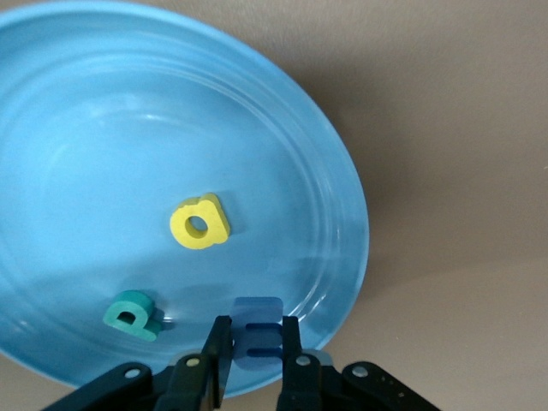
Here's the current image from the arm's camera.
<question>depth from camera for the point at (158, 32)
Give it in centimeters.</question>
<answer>11.7 cm</answer>
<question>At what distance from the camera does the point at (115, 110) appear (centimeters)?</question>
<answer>13.9 cm</answer>
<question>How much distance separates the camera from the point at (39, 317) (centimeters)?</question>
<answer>17.5 cm</answer>
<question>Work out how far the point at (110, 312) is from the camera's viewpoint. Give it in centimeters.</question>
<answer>17.9 cm</answer>
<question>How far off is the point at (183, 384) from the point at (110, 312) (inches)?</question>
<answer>3.9 in</answer>
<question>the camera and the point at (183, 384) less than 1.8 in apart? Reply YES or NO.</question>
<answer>NO</answer>
